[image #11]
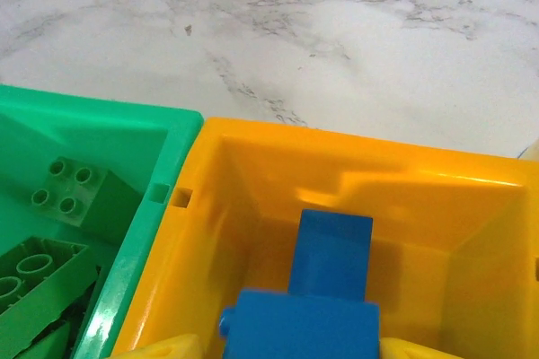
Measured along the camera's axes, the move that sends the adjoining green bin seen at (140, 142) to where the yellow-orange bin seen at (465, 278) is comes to 0.133m right, 0.056m down and 0.000m forward.
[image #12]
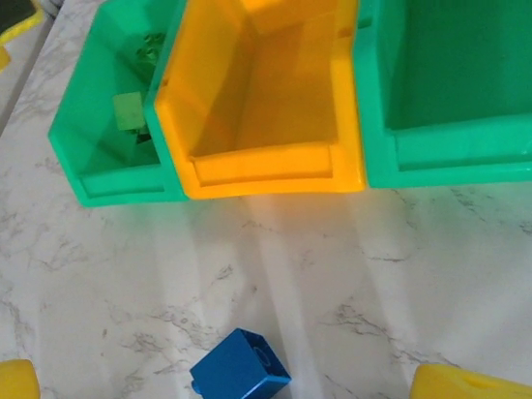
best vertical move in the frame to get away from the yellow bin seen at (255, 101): down
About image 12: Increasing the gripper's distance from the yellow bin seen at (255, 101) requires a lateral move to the left.
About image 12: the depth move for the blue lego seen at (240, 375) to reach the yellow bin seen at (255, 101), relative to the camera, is farther
